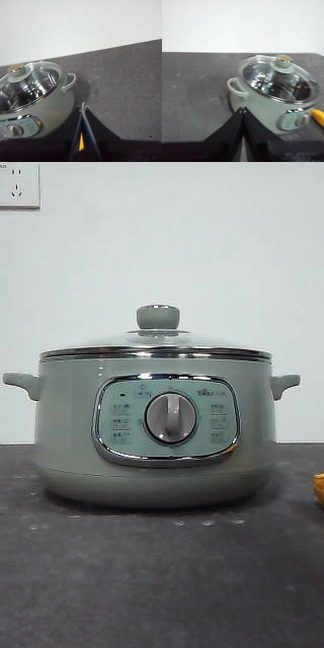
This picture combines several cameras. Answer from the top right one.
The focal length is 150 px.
The arm's lateral step to align the jaws with the pot near (274, 98) is seventy-three millimetres to the right.
For the fingertips to be even with the pot near (274, 98), the arm must advance two hundred two millimetres.
